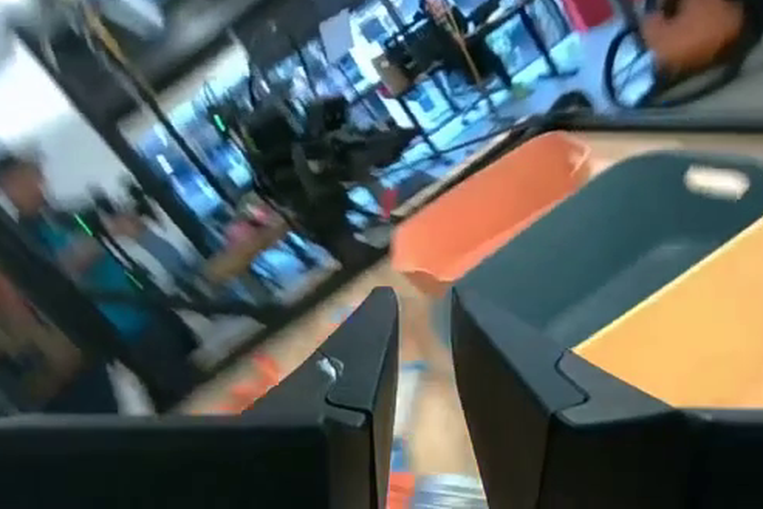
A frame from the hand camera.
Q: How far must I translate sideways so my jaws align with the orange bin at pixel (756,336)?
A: Close to 166 mm to the right.
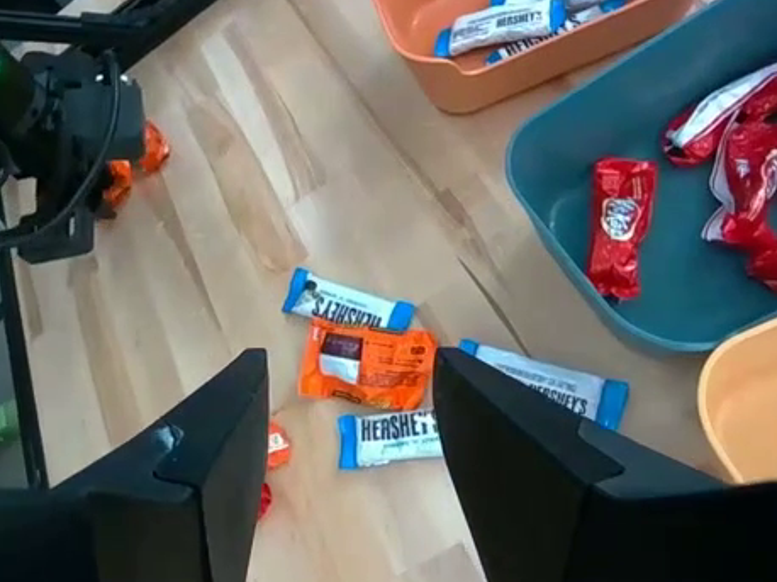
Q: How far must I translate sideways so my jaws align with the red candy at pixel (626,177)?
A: Close to 175 mm to the right.
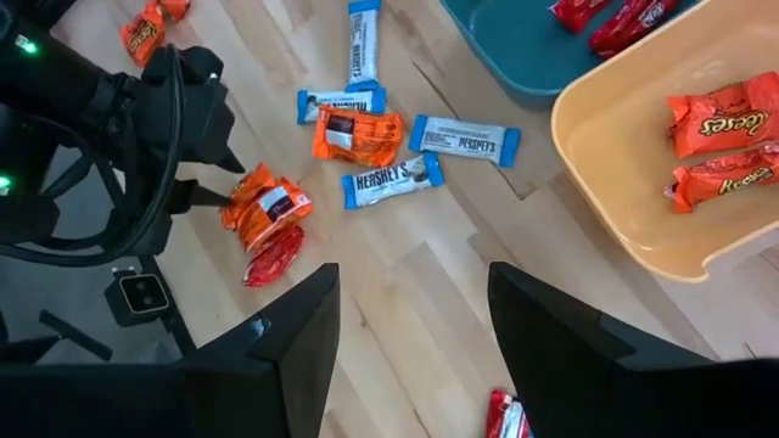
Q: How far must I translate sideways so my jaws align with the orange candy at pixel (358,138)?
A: Close to 39 mm to the left.
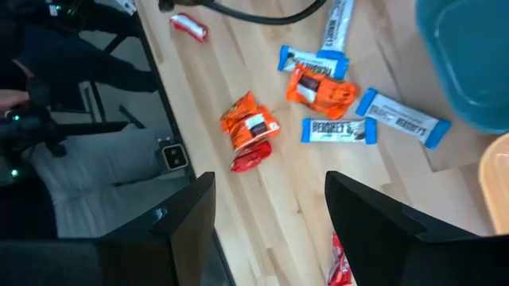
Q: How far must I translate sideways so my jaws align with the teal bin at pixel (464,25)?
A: Close to 201 mm to the right.
